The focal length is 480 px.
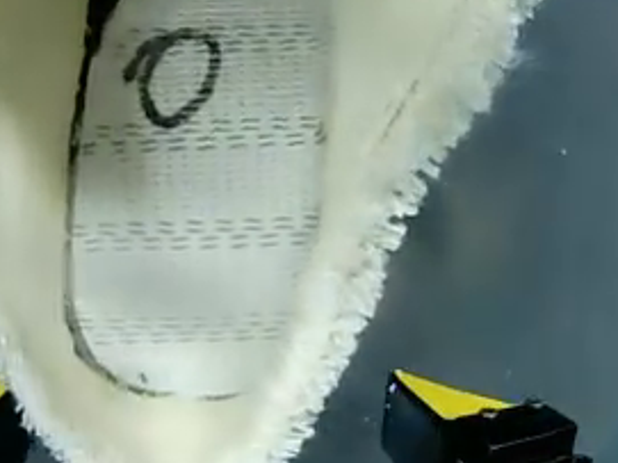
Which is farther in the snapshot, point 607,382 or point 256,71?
point 607,382

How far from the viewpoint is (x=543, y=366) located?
0.516 feet

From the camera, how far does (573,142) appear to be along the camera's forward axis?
0.145m

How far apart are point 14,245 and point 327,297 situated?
0.060 m

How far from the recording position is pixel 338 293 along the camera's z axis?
0.253 feet

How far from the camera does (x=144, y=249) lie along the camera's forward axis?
113mm

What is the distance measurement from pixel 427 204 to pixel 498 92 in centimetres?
4.2

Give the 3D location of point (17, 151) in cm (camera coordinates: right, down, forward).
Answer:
(-5.5, -1.5, 7.9)

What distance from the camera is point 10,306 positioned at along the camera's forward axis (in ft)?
0.249

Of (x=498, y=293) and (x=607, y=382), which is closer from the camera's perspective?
(x=498, y=293)

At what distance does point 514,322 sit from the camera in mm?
151

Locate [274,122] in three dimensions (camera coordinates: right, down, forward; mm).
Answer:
(-8, -26, 114)

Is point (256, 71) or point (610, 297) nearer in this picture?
point (256, 71)

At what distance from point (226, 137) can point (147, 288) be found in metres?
0.042

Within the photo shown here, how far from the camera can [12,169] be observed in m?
0.078

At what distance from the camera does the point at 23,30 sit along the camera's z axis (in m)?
0.076

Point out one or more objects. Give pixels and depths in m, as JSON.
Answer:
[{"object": "shoe", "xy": [165, 60], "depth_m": 0.107}]

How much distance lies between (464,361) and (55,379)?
12.1cm
